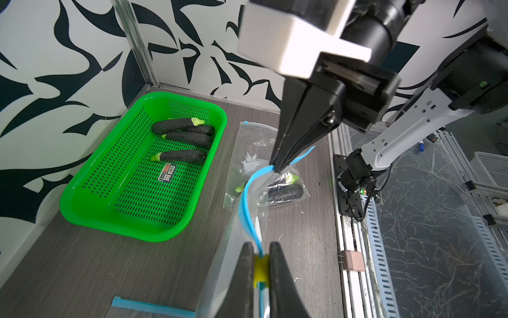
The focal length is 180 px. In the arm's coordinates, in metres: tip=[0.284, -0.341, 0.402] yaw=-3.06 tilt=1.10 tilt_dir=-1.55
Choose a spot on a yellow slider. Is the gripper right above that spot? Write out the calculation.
Yellow slider: at (261, 268)
Going straight down, the gripper lands at: (258, 253)
Gap right in the picture ≈ 0.000 m
Gap up in the picture ≈ -0.007 m
Picture right, in the arm's axes = (cos(yaw), sin(yaw)) = (cos(-3.06), sin(-3.06)) = (-0.997, -0.082)
Picture up, in the arm's axes = (-sin(yaw), cos(yaw)) = (0.082, -0.997)
Move = gap right × picture right + gap up × picture up = 0.000 × (-0.997, -0.082) + (-0.007) × (0.082, -0.997) = (-0.001, 0.007) m
New position = tip + move = (0.284, -0.341) + (-0.001, 0.007) = (0.283, -0.334) m
Distance to move = √((-0.001)² + 0.007²) = 0.007 m
Lined up (within 0.02 m)? 0.007 < 0.02, so yes
